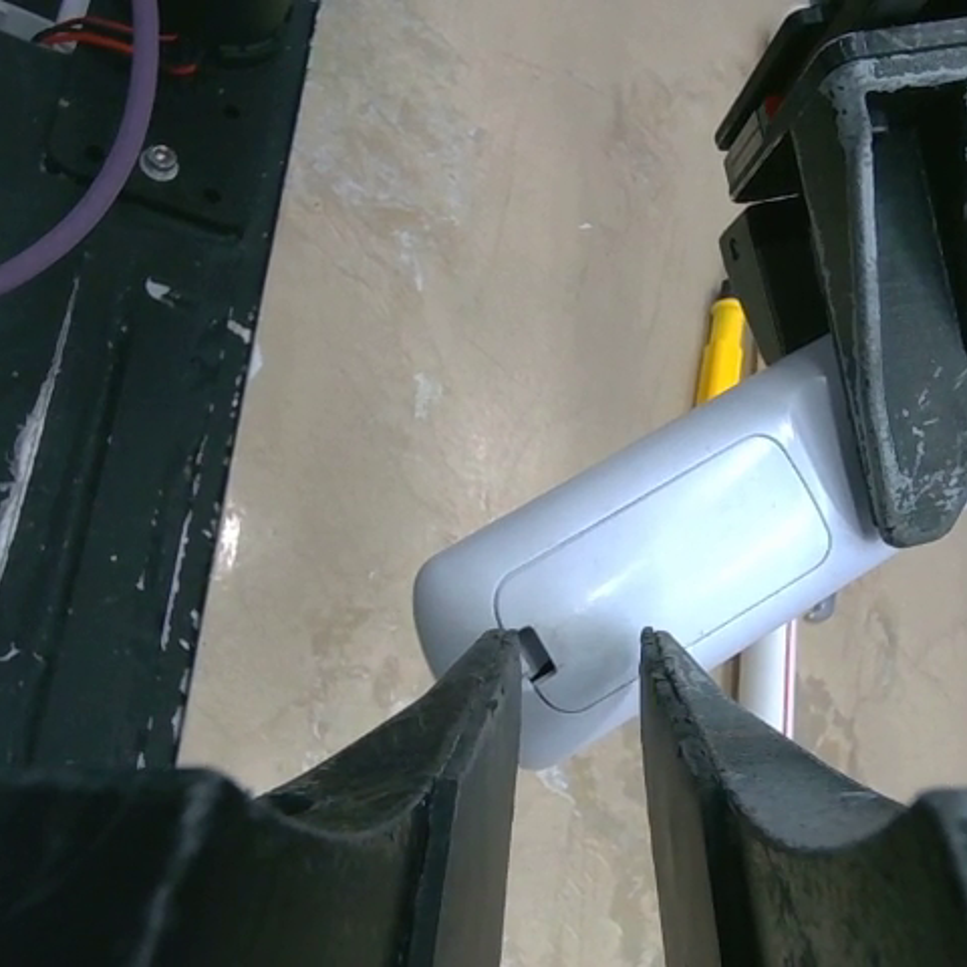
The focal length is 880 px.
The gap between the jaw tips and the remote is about 2.3cm.
